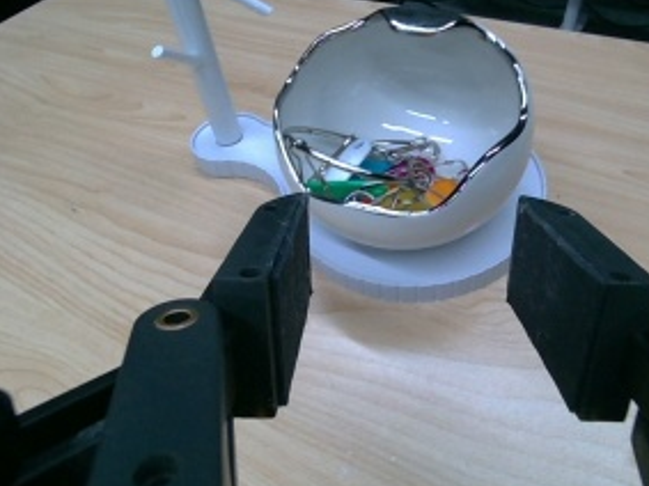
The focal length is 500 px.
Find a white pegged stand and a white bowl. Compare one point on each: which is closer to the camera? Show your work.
White pegged stand: pixel (429, 273), depth ≈ 27.3 cm
White bowl: pixel (409, 79), depth ≈ 30.5 cm
Comparison: 27.3 < 30.5
Closer: white pegged stand
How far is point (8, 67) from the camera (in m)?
0.50
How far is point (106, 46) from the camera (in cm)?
51.3
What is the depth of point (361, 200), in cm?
24.8
